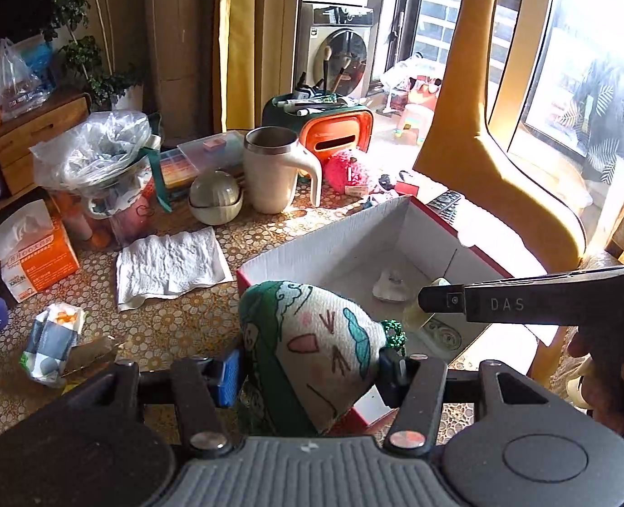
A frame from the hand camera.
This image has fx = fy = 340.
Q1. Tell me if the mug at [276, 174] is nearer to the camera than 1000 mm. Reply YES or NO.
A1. YES

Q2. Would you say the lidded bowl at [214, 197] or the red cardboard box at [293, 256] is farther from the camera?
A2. The lidded bowl, it's more distant.

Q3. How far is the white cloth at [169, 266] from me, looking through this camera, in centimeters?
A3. It's about 48.3 cm away.

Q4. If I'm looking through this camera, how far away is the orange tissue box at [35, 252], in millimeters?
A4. Roughly 386 mm from the viewpoint.

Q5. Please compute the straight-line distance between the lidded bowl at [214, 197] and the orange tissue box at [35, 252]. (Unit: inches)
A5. Close to 12.0 in.

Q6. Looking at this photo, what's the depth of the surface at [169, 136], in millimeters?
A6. That's 1662 mm.

